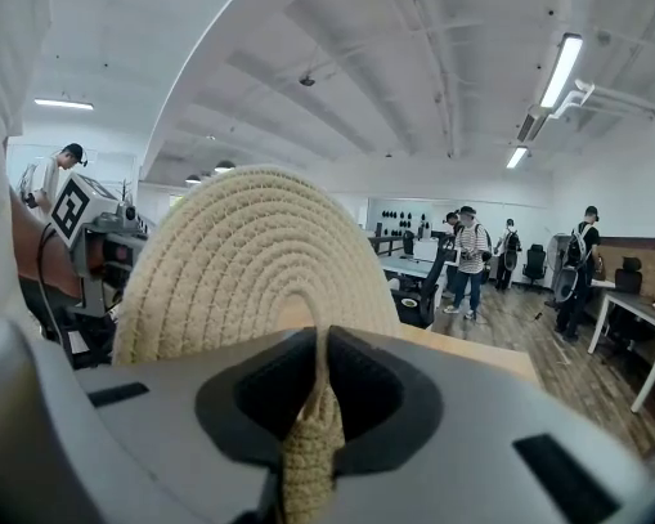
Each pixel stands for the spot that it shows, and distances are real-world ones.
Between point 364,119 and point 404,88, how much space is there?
4.777 feet

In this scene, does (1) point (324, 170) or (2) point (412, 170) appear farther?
(1) point (324, 170)

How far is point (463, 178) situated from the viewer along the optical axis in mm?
4429

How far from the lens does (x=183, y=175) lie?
5.297 m

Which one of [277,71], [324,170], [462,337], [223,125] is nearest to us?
[462,337]

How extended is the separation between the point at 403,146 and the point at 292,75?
339.0 centimetres

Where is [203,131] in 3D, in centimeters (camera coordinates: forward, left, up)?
(370.9, 315.2, 319.9)

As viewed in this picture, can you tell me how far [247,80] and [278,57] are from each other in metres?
0.813

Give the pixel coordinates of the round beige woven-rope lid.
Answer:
(249, 263)

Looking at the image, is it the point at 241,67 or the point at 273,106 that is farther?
the point at 273,106

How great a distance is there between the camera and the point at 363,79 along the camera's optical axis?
2.348 meters

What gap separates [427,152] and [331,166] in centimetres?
312.1

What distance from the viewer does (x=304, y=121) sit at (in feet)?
13.021

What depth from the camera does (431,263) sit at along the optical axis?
2368 millimetres

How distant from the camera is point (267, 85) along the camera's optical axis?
100.53 inches

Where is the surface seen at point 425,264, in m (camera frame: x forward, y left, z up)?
(2.307, -1.224, -0.054)

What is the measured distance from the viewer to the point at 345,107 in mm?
3384

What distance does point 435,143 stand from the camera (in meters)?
4.168
